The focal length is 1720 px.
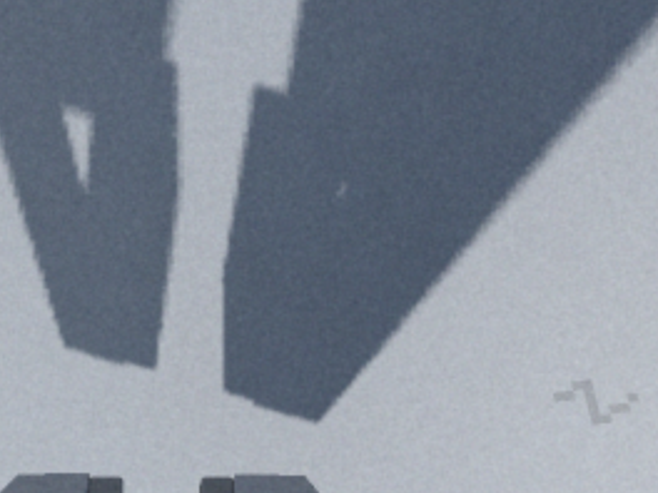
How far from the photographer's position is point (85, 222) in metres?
0.120

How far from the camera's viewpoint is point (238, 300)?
0.394 ft

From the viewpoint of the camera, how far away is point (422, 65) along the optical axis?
109 millimetres

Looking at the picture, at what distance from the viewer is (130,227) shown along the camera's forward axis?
0.119 metres
